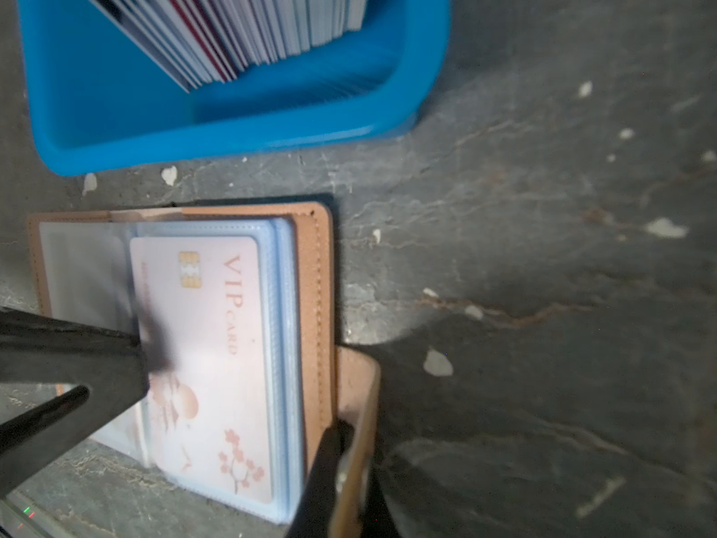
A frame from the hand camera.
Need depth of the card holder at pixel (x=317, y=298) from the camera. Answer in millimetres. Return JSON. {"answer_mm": 90}
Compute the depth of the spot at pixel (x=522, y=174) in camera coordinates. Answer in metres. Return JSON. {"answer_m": 0.073}
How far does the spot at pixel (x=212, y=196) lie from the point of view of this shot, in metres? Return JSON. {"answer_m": 0.106}
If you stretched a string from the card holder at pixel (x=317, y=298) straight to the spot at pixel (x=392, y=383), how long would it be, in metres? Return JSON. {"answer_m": 0.032}
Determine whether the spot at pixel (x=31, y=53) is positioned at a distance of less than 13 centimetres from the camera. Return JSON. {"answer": true}
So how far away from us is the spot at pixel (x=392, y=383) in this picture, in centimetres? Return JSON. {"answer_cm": 9.0}
